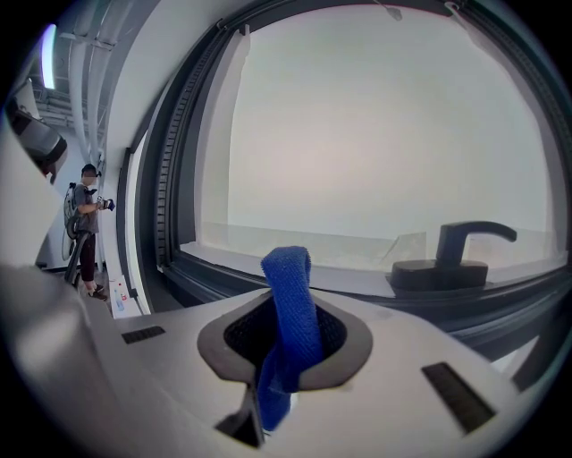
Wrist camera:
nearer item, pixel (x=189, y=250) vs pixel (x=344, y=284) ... pixel (x=344, y=284)
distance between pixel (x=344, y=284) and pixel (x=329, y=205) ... 3.5 inches
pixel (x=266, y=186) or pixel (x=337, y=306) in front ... pixel (x=337, y=306)
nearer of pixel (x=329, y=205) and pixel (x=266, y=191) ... pixel (x=329, y=205)
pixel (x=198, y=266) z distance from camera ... 6.6 inches
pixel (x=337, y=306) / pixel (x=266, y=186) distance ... 6.6 inches
